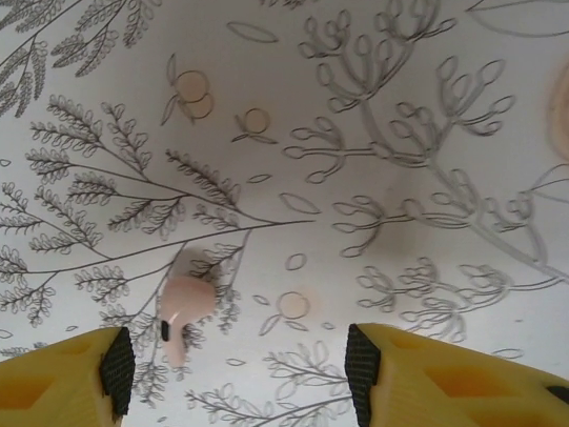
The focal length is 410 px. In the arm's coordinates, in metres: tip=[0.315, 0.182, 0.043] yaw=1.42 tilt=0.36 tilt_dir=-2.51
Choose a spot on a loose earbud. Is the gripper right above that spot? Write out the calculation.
Loose earbud: pixel (183, 310)
Where the gripper would land: (265, 289)
Gap right in the picture: about -0.022 m
Gap up in the picture: about -0.004 m
Picture right, in the arm's axes = (cos(yaw), sin(yaw)) = (cos(1.42), sin(1.42)) = (0.150, 0.989)
Picture up, in the arm's axes = (-sin(yaw), cos(yaw)) = (-0.989, 0.150)
Move = gap right * picture right + gap up * picture up = -0.022 * (0.150, 0.989) + (-0.004) * (-0.989, 0.150) = (0.001, -0.022) m
Goal = tip + move = (0.315, 0.182) + (0.001, -0.022) = (0.316, 0.160) m
Length of the move = sqrt(0.001^2 + (-0.022)^2) = 0.022 m
Lined up (within 0.02 m)? 0.022 >= 0.02, so no
